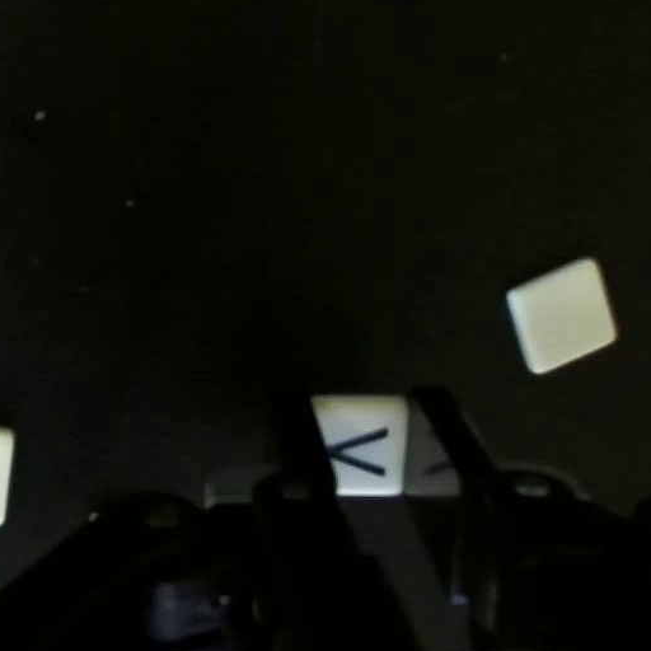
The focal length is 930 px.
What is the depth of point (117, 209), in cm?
17.3
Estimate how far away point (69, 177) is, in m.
0.171
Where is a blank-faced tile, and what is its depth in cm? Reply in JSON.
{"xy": [563, 317], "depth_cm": 19.3}
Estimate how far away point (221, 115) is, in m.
0.173
